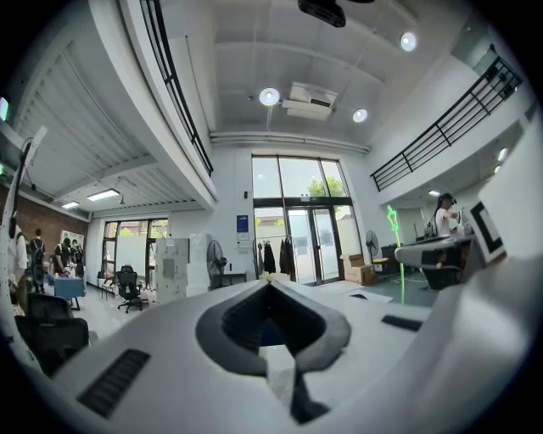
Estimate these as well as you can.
The camera is separated from the point at 377,229 by 3.8 meters.
The camera is separated from the point at 205,221 by 3.1 meters.
The camera is separated from the point at 224,191 by 3.4 meters.
The camera is separated from the point at 198,125 by 2.6 meters.
The camera is separated from the point at 260,137 by 3.7 meters.
The camera is separated from the point at 155,186 by 2.2 meters.
The estimated depth of the point at 333,187 from the camera is 4.4 meters.
The distance of the point at 377,229 from the point at 260,137 is about 5.2 meters.
